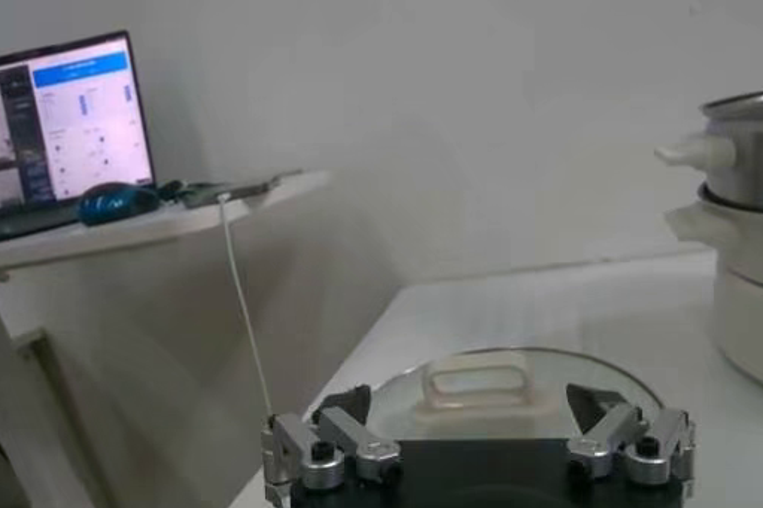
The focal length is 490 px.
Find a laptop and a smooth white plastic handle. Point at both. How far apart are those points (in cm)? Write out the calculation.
Laptop: pixel (54, 118), depth ≈ 74.7 cm
Smooth white plastic handle: pixel (467, 364), depth ≈ 37.7 cm
Gap in the image plane ≈ 69.3 cm
Depth gap = 74.7 - 37.7 = 37.0 cm
Straight-line distance = √(gap in the image plane² + depth gap²) = √(69.3² + 37.0²) = 78.6 cm
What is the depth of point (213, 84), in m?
0.791
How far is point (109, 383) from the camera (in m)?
1.044
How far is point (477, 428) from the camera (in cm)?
38.6
